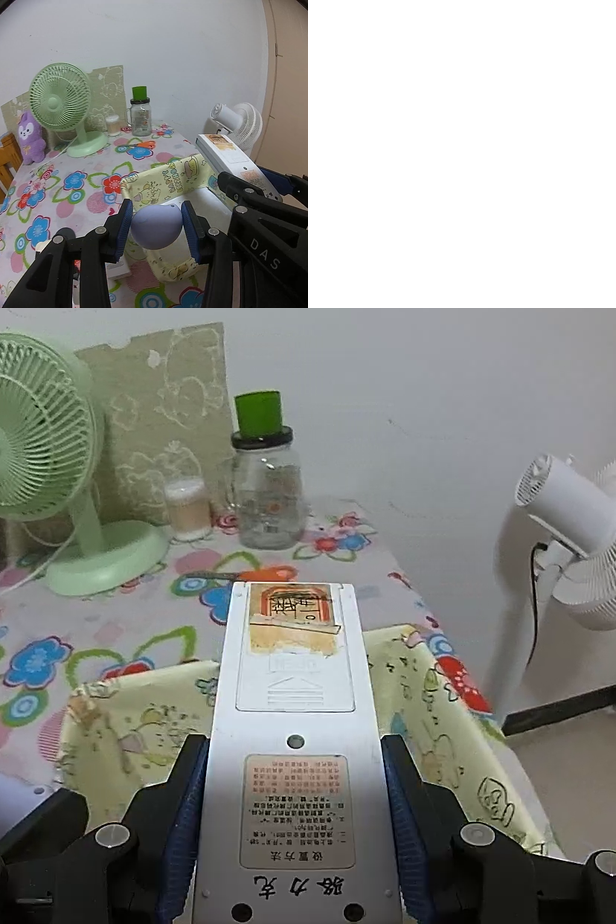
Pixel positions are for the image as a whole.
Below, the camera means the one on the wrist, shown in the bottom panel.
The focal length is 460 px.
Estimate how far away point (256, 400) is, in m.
0.454
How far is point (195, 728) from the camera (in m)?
0.254
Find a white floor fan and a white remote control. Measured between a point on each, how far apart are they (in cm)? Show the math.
White floor fan: pixel (603, 545), depth ~ 54.4 cm
White remote control: pixel (293, 717), depth ~ 11.7 cm
Gap across the image ~ 47.0 cm
Depth gap = 54.4 - 11.7 = 42.7 cm
Straight-line distance = sqrt(gap across the image**2 + depth gap**2) = sqrt(47.0**2 + 42.7**2) = 63.5 cm
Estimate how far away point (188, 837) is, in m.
0.089
